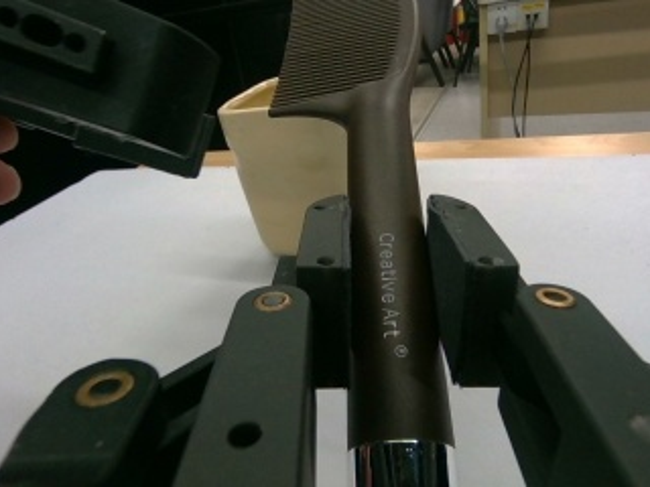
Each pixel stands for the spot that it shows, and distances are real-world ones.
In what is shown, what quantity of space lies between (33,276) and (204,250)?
0.15 meters

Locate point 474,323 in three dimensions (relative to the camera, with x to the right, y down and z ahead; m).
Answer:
(0.026, 0.014, 0.075)

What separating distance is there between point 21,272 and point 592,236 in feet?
1.47

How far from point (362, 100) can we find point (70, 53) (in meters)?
0.07

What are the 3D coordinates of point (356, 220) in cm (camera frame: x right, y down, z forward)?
(0.7, -0.5, 9.9)

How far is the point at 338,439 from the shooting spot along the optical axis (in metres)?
0.19

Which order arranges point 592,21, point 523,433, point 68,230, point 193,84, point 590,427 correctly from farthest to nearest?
point 592,21
point 68,230
point 193,84
point 523,433
point 590,427

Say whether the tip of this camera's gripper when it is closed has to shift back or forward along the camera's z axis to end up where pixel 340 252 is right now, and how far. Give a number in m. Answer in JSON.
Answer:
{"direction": "back", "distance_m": 0.033}

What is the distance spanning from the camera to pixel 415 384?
77 millimetres

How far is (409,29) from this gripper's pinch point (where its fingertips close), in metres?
0.09

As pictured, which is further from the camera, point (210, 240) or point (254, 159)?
point (210, 240)

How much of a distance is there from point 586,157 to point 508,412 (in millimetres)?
364

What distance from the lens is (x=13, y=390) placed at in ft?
0.87

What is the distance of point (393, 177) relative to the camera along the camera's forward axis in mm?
100

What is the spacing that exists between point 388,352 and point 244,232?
304 mm

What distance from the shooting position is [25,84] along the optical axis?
3.21 inches

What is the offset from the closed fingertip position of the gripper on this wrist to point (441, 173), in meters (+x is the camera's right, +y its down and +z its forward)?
(0.090, -0.070, 0.284)

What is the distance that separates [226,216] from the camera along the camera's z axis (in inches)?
16.11

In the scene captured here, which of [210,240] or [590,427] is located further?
[210,240]

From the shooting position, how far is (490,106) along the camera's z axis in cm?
180.0

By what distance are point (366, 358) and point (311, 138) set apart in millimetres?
189

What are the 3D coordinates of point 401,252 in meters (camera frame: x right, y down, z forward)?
(0.016, 0.002, 0.093)

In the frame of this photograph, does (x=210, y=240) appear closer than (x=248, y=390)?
No

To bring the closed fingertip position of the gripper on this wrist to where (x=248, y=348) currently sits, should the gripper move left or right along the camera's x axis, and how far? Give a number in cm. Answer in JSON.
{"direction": "left", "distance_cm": 2.7}

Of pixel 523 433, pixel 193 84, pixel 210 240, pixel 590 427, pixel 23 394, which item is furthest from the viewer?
pixel 210 240

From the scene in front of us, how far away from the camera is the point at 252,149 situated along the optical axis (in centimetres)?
27.0

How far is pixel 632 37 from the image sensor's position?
152.8 cm
